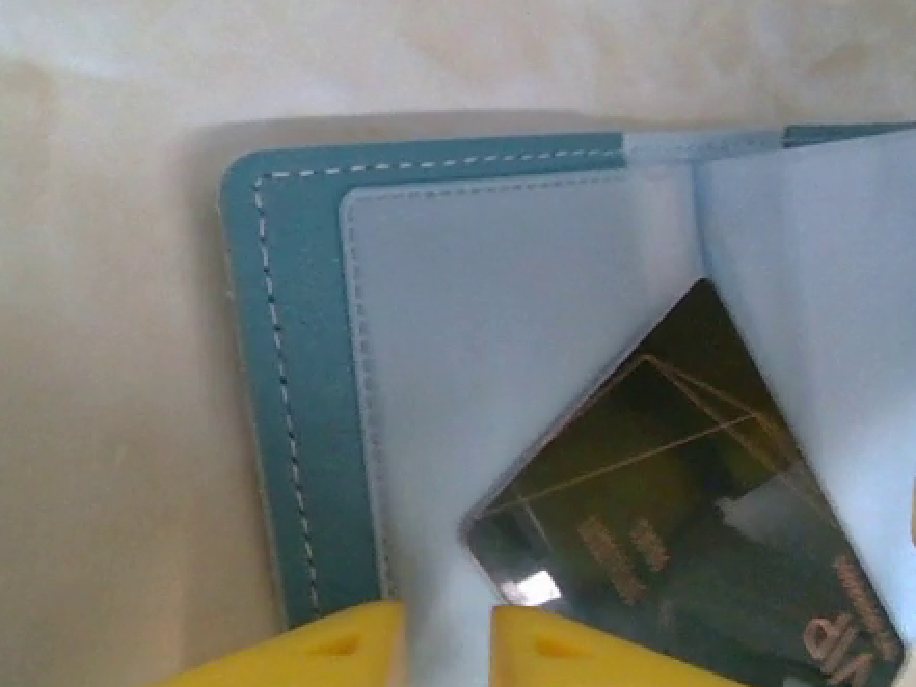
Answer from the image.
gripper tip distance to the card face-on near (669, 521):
4 centimeters
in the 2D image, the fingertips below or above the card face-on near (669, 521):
below
